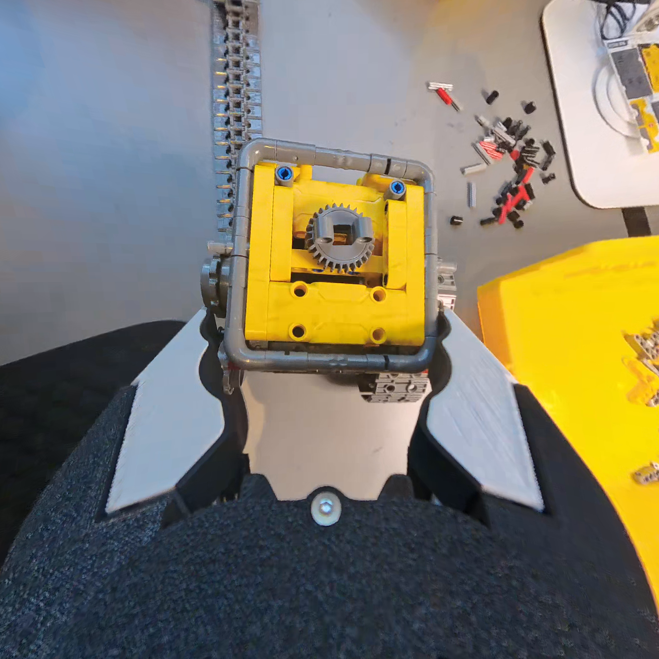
The yellow brick-built model at pixel x=335, y=313 is at a depth of 114 millimeters.
In this photo, of the grey gear at pixel x=338, y=239 and point x=14, y=278, the more distant one is point x=14, y=278.
Point x=289, y=46 has a depth from the camera of 243 millimeters.
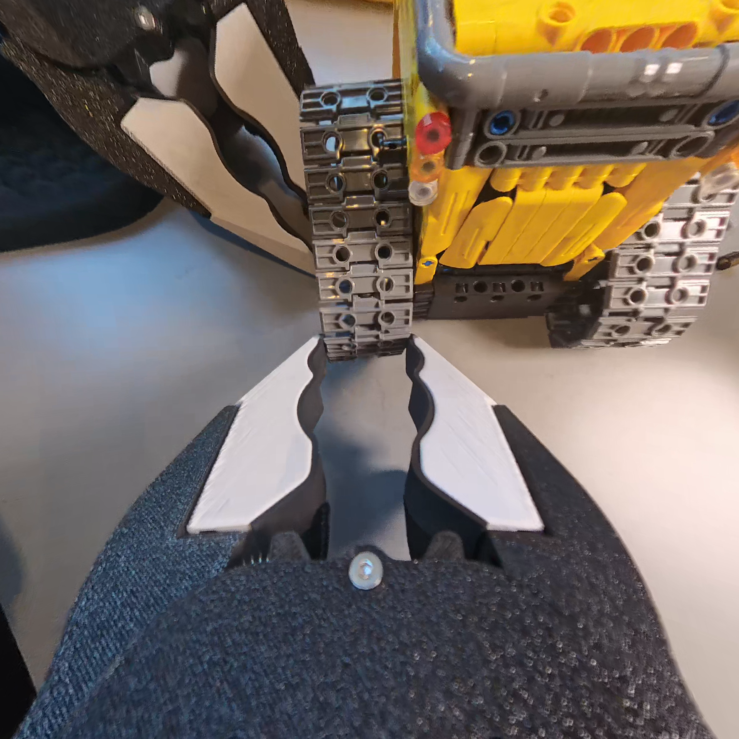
The yellow toy digger at pixel x=520, y=216 is at a depth of 94 millimeters.
In this photo, of point x=395, y=308 and the pale worktop at pixel x=120, y=320, the more distant one is the pale worktop at pixel x=120, y=320.
The red stud at pixel x=432, y=134 has a depth from the camera of 67 millimeters.
